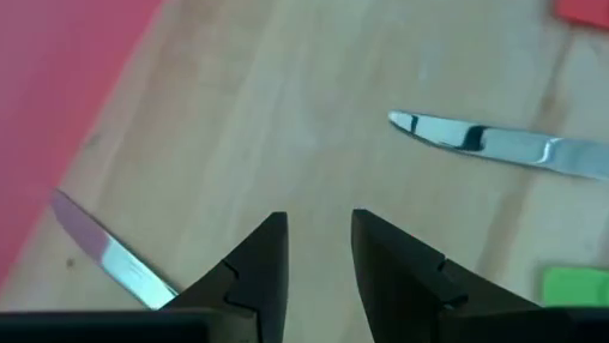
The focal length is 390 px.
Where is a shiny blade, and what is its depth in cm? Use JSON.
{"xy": [586, 158], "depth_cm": 18.0}
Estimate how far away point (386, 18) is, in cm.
19.4
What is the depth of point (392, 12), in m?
0.194
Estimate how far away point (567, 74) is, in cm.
18.6
